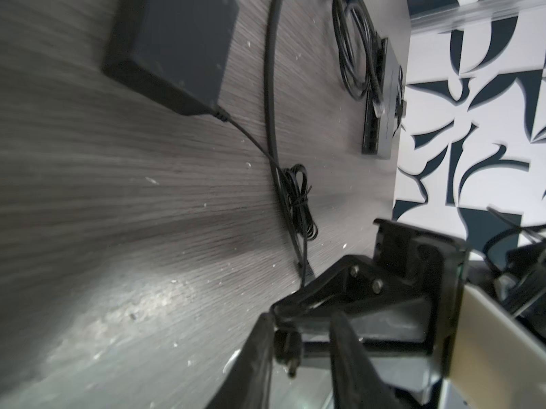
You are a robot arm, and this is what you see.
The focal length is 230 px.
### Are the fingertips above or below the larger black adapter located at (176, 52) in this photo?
In the photo, the fingertips are below the larger black adapter located at (176, 52).

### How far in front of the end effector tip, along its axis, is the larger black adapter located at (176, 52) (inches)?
Still 1.4 in.

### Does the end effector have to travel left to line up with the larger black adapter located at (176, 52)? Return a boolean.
True

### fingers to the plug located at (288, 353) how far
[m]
0.010 m in a straight line.

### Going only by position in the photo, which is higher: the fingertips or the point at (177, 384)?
In the photo, the fingertips appear higher than the point at (177, 384).

